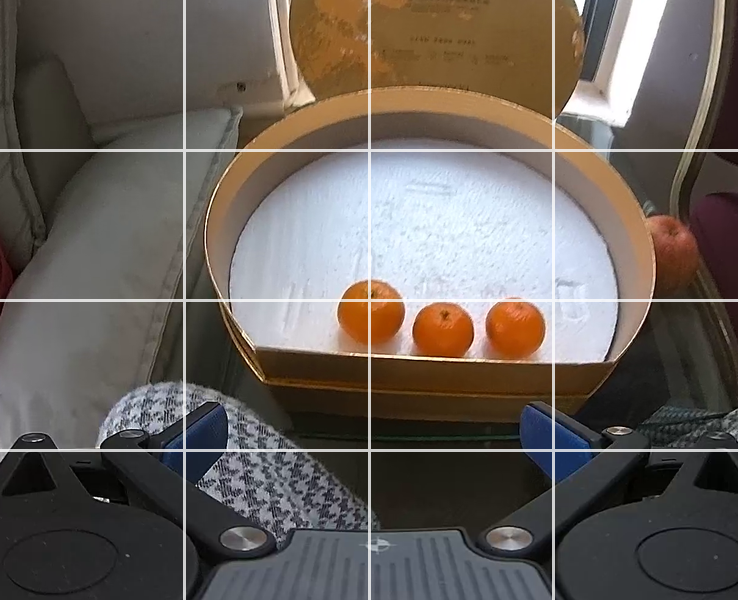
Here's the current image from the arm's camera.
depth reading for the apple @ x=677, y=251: 34.7 centimetres
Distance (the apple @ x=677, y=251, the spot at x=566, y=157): 14.9 centimetres
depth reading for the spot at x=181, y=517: 6.5 centimetres
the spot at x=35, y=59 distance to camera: 47.1 centimetres
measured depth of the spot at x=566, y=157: 42.0 centimetres
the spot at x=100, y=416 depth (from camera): 32.5 centimetres
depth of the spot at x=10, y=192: 42.7 centimetres
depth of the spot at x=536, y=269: 39.2 centimetres
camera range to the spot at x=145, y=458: 8.2 centimetres
